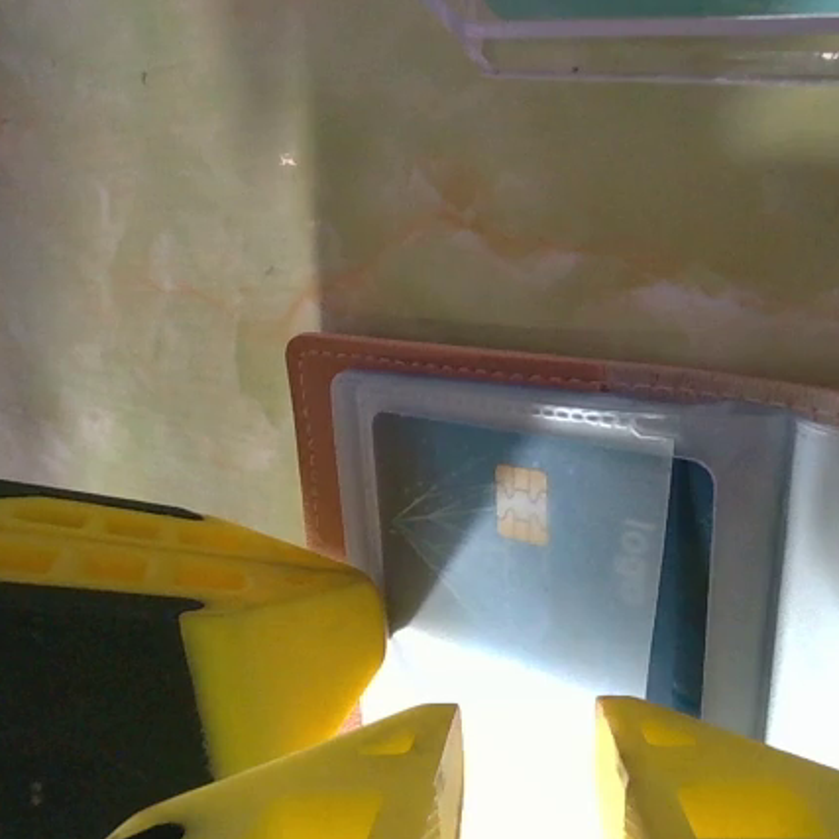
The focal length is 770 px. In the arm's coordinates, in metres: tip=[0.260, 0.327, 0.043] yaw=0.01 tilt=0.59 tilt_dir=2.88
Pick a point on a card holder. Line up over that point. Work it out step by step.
Card holder: at (452, 358)
Spot straight below the gripper: (592, 670)
Offset right in the picture ≈ -0.030 m
Offset up in the picture ≈ 0.039 m
Picture right, in the arm's axes = (cos(yaw), sin(yaw)) = (cos(0.01), sin(0.01)) = (1.000, 0.010)
Picture up, in the arm's axes = (-sin(yaw), cos(yaw)) = (-0.010, 1.000)
Move = offset right × picture right + offset up × picture up = -0.030 × (1.000, 0.010) + 0.039 × (-0.010, 1.000) = (-0.030, 0.039) m
Target = tip + move = (0.260, 0.327) + (-0.030, 0.039) = (0.230, 0.366) m
Distance to move = √((-0.030)² + 0.039²) = 0.049 m
Lined up before moving (within 0.02 m)? 0.049 ≥ 0.02, so no
